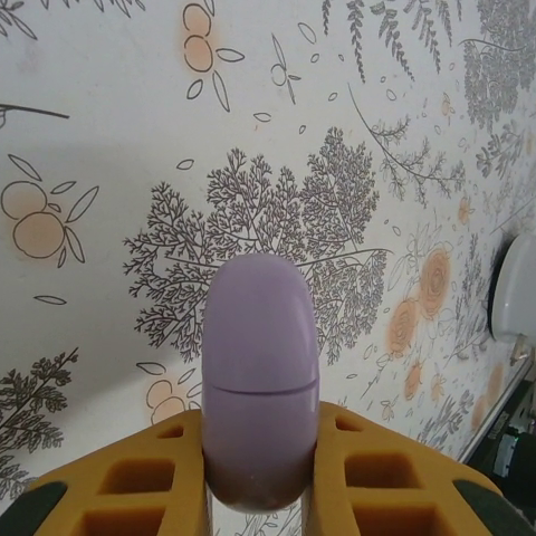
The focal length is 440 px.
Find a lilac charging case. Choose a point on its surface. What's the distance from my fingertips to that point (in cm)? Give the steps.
Where the fingertips would meet: at (257, 431), depth ≈ 9.3 cm
Lilac charging case: at (259, 345), depth ≈ 6.9 cm
Ahead = object depth − fingertip depth = 6.9 − 9.3 = -2.4 cm
Right of the fingertips ≈ 0.0 cm
Down from the fingertips ≈ -2.3 cm
Total distance = √(ahead² + right² + down²) = √((-2.4)² + 0.0² + (-2.3)²) = 3.3 cm
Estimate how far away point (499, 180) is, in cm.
30.7
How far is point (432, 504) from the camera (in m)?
0.06
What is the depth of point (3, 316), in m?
0.09
